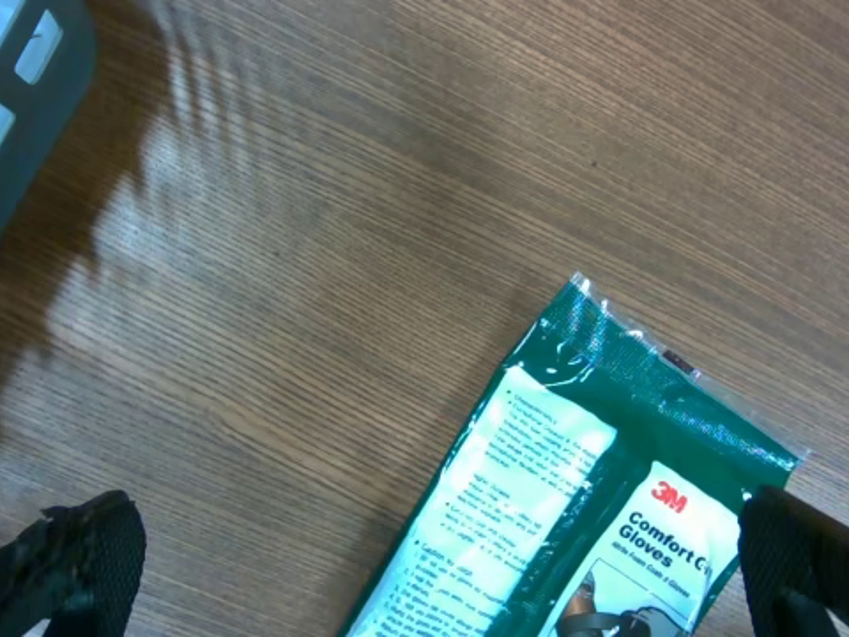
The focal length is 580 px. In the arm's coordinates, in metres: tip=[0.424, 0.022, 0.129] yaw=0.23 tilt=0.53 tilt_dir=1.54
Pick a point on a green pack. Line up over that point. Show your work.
Green pack: at (568, 540)
Spot straight below the gripper: (387, 422)
Gap right in the picture ≈ 0.074 m
Gap up in the picture ≈ -0.047 m
Picture right, in the arm's axes = (cos(yaw), sin(yaw)) = (cos(0.23), sin(0.23)) = (0.974, 0.228)
Picture up, in the arm's axes = (-sin(yaw), cos(yaw)) = (-0.228, 0.974)
Move = gap right · picture right + gap up · picture up = 0.074 · (0.974, 0.228) + (-0.047) · (-0.228, 0.974) = (0.083, -0.029) m
New position = tip + move = (0.424, 0.022) + (0.083, -0.029) = (0.507, -0.007) m
Length of the move = √(0.083² + (-0.029)²) = 0.088 m
Lined up to begin with (within 0.02 m)? 0.088 ≥ 0.02, so no
